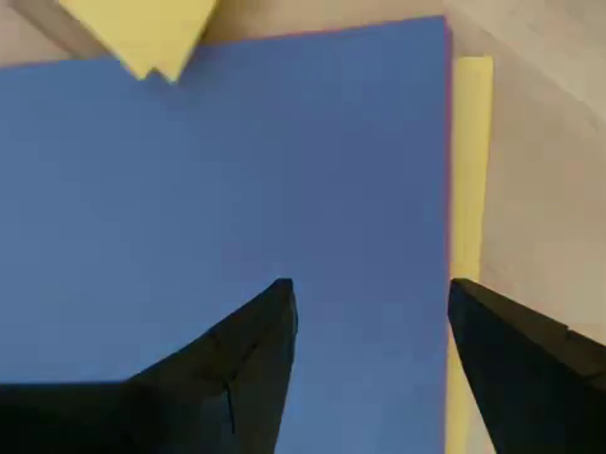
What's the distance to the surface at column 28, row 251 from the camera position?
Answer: 0.219 m
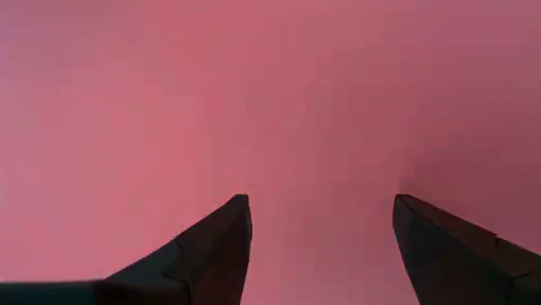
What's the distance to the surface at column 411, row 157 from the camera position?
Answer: 0.105 m
